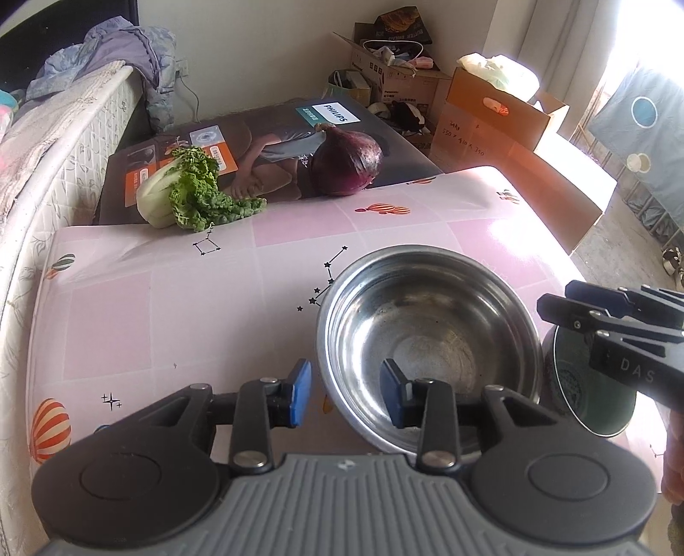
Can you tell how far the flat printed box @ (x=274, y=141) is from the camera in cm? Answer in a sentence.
From where the picture was taken, the flat printed box @ (x=274, y=141) is about 49.7 centimeters away.
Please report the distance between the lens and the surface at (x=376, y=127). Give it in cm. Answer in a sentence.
The surface at (x=376, y=127) has a depth from the camera of 55.9 centimeters.
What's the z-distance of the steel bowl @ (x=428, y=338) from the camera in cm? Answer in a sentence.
The picture puts the steel bowl @ (x=428, y=338) at a depth of 21.3 centimeters.
